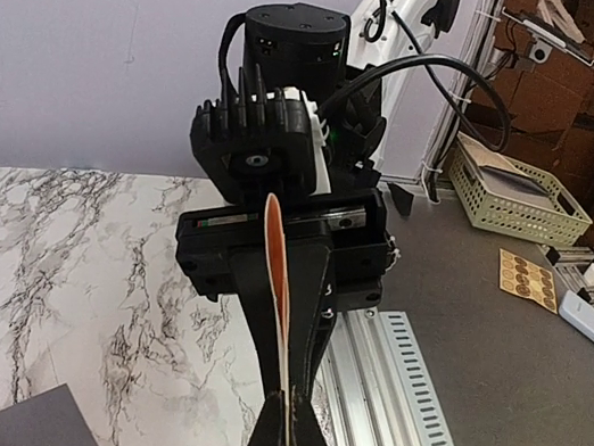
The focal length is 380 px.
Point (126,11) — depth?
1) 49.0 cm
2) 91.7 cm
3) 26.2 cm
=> 1
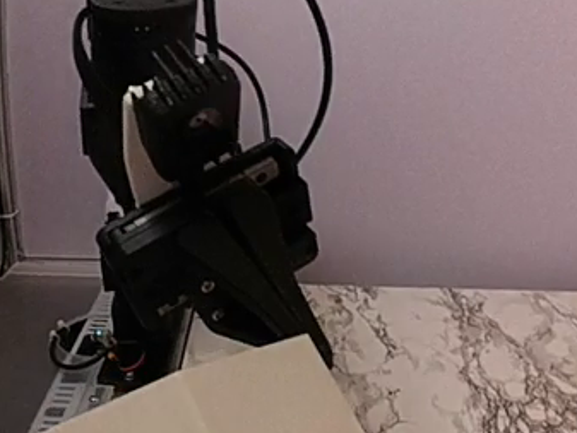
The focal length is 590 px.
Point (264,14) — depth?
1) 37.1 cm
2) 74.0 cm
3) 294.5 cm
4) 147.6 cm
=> 2
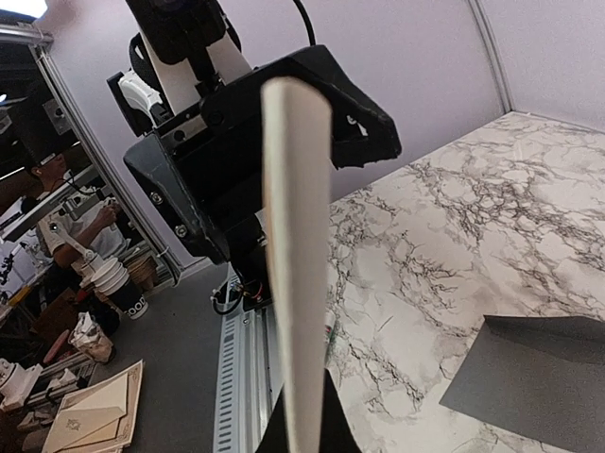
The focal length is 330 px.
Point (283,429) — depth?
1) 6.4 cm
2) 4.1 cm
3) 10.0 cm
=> 1
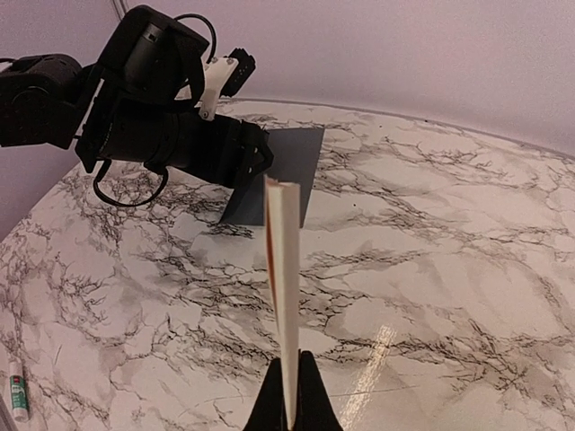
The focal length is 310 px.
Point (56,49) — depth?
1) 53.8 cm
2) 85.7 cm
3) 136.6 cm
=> 1
